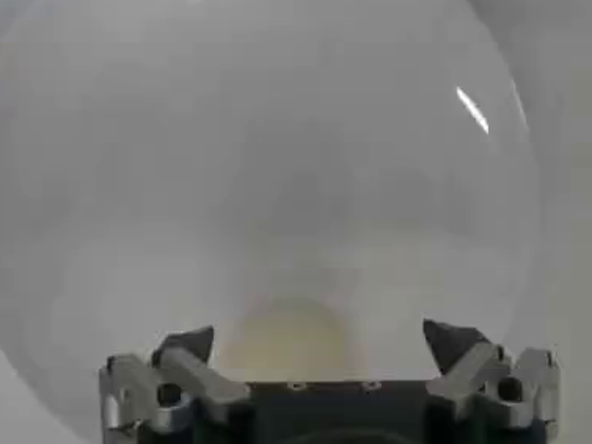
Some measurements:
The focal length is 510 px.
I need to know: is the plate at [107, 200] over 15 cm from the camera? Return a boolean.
true

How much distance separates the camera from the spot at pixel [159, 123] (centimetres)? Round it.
Roughly 27 cm.

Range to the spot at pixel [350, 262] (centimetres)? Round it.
31 cm, roughly.

